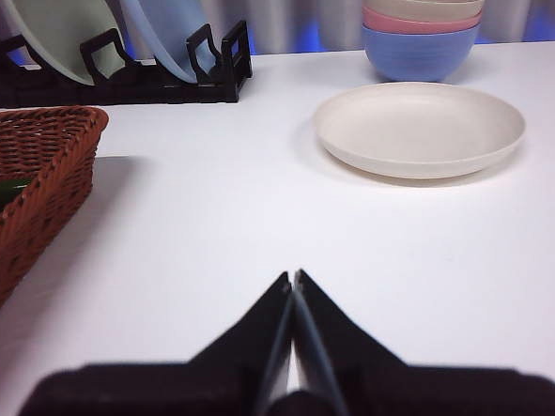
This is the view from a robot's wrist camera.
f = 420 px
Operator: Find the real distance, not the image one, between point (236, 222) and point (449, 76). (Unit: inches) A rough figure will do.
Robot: 16 in
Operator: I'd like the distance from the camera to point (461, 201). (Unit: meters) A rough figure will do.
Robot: 0.34 m
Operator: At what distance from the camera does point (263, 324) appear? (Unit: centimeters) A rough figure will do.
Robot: 9 cm
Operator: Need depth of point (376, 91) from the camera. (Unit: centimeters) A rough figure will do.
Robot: 49 cm
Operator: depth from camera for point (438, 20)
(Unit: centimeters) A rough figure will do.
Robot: 47 cm
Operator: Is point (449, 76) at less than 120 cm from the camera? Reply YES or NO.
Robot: YES
